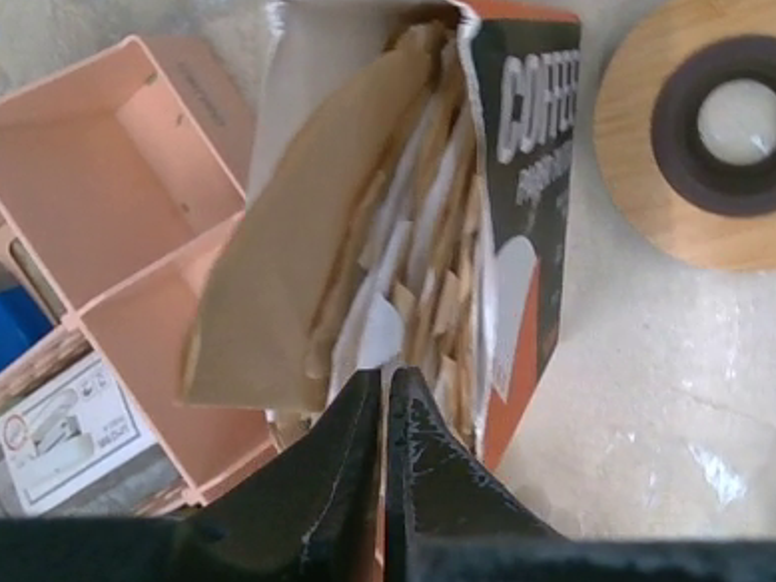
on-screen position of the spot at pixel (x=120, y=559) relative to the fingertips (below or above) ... Below.
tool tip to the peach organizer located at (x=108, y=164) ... 9.7 in.
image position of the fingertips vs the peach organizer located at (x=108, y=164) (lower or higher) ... Lower.
